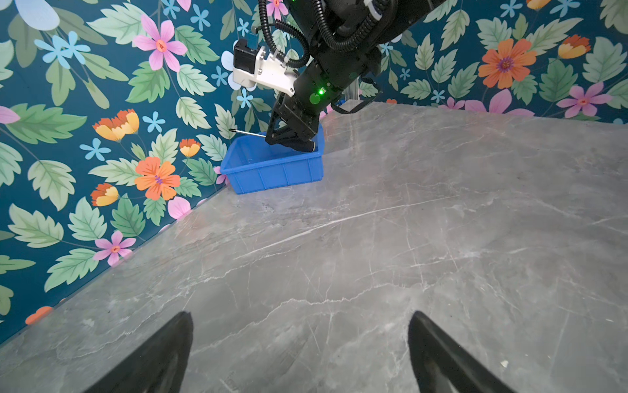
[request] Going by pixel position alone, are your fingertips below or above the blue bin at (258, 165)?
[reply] below
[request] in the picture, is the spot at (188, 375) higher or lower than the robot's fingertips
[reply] lower
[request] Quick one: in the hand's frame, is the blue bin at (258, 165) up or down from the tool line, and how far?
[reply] down: 4.8 cm
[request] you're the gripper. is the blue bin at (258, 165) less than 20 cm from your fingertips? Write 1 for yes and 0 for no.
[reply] 0
